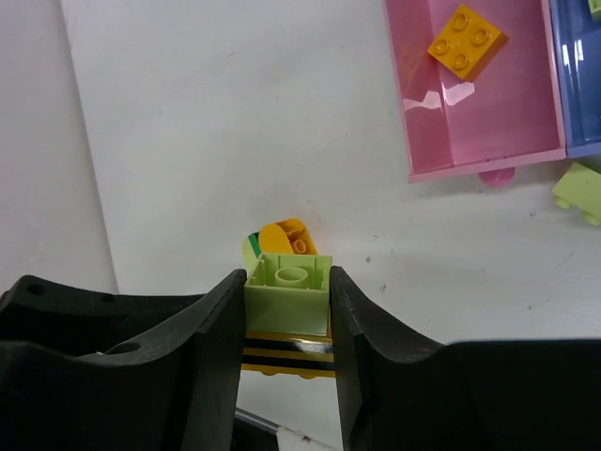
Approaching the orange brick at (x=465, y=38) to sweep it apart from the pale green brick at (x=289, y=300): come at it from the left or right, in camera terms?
Left

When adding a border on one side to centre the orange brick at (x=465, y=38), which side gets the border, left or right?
Right

